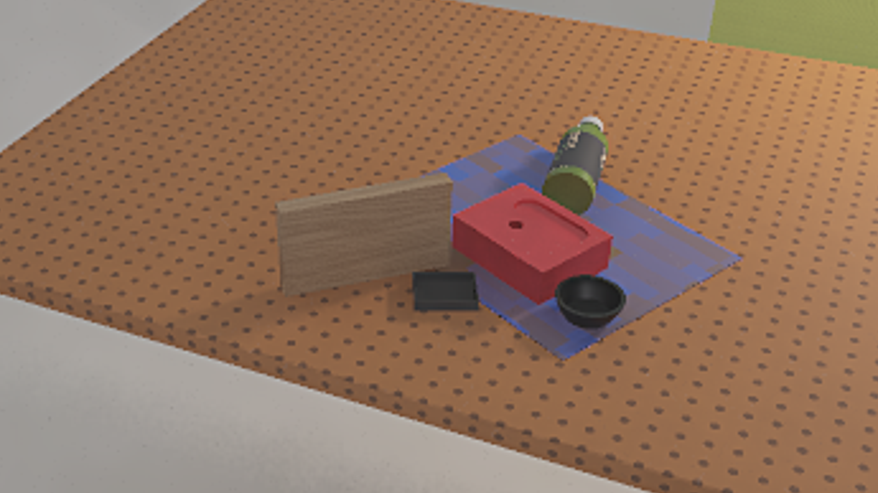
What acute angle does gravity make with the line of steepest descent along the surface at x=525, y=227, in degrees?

Roughly 85°.

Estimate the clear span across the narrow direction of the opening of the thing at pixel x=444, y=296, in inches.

Roughly 1.8 in.

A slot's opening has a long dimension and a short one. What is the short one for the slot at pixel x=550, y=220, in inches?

Roughly 1.3 in.

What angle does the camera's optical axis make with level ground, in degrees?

Roughly 35°.

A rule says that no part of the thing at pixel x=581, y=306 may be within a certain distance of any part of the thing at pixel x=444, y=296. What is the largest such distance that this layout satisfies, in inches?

Roughly 3.0 in.

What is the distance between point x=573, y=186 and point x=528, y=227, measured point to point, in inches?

Roughly 3.9 in.

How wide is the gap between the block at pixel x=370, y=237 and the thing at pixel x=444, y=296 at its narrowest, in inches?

Roughly 0.6 in.

